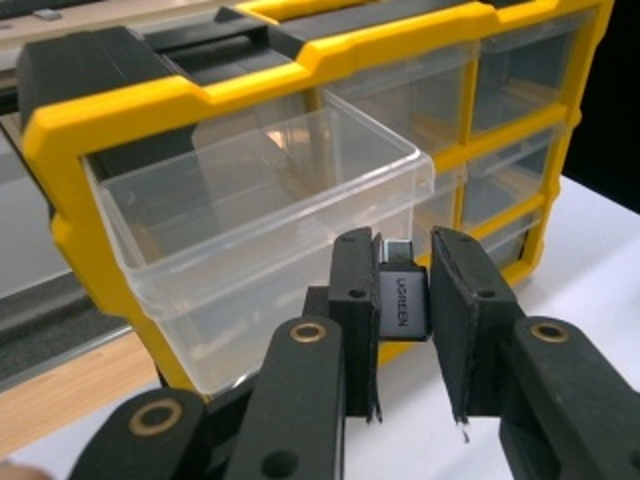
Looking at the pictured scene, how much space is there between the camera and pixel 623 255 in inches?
19.89

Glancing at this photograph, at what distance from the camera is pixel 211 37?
0.254 m

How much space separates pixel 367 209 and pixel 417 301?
2.61 inches

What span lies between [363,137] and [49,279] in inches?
58.75

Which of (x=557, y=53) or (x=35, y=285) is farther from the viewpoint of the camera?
(x=35, y=285)

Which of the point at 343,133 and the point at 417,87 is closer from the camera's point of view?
the point at 343,133

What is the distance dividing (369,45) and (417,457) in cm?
32.1

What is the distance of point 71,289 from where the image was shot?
56.46 inches

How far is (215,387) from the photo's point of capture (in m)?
0.189

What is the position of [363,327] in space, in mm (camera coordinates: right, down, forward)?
(8, 16, 78)

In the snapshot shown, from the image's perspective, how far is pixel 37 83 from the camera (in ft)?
0.700

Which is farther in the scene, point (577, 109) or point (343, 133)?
point (577, 109)

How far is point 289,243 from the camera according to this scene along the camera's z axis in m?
0.150

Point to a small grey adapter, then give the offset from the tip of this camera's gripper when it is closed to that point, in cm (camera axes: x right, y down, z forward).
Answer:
(403, 303), offset (0.0, 0.7, -1.3)

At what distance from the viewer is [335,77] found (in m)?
0.227

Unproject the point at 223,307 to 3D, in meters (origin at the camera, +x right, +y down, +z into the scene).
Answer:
(-0.036, 0.025, 0.168)

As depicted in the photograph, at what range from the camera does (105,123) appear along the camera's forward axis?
0.608 feet

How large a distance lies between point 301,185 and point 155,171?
3.05 inches
